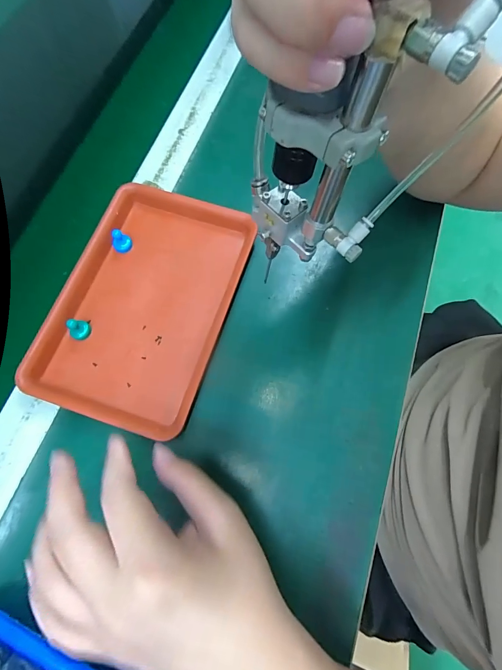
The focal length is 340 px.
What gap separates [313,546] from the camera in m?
0.271

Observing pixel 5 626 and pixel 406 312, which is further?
pixel 406 312

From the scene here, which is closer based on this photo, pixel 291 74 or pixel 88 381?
pixel 291 74

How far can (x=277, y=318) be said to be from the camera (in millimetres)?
343

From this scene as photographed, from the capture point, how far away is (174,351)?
0.323m

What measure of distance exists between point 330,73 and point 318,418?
0.869 feet

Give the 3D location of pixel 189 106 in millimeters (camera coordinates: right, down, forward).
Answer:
(-77, -288, 428)

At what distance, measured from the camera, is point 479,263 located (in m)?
1.149

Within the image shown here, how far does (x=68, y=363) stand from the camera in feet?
1.038

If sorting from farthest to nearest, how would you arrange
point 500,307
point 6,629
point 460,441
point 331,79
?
1. point 500,307
2. point 460,441
3. point 6,629
4. point 331,79

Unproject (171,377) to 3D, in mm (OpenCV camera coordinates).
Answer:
(-73, 39, 310)

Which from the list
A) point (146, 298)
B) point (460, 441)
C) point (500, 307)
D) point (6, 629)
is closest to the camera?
point (6, 629)

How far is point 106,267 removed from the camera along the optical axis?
1.159 ft

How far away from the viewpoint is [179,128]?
1.374 ft

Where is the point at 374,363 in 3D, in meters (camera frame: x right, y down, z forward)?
(0.120, 0.027, 0.330)

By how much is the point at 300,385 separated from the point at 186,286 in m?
0.153

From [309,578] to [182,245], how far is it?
12.69 inches

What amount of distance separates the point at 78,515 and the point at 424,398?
1.026ft

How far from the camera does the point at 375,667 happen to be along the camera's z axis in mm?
664

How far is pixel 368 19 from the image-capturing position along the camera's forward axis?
0.104 m

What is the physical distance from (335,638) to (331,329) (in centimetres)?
23.8

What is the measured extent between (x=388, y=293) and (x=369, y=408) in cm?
11.4

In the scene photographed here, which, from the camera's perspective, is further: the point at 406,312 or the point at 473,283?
the point at 473,283
